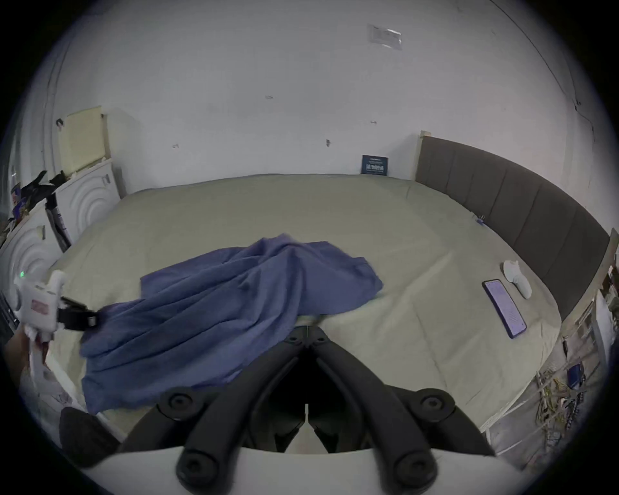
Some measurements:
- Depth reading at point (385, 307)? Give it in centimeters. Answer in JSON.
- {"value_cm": 27.9}
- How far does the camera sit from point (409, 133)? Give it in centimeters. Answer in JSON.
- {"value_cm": 89.6}
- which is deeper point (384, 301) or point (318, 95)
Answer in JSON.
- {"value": "point (318, 95)"}
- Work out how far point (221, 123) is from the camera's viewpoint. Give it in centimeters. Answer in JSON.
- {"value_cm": 82.4}
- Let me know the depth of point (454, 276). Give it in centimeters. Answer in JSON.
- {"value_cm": 32.3}
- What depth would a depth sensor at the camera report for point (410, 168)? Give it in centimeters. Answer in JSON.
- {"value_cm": 102.0}
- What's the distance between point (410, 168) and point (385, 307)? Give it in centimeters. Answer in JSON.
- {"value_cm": 110.9}
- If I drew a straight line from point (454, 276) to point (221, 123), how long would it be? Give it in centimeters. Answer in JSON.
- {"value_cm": 125.1}
